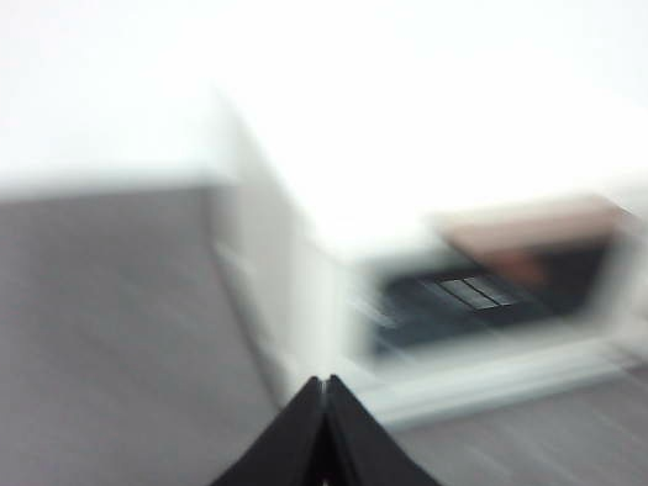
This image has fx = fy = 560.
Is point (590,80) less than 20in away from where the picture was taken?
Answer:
no
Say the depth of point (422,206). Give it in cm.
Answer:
~33.0cm
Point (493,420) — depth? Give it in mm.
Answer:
~465mm
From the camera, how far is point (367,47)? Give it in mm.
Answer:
~717mm
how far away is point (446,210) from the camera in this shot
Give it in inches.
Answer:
~13.3in
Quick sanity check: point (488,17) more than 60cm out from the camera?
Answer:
yes
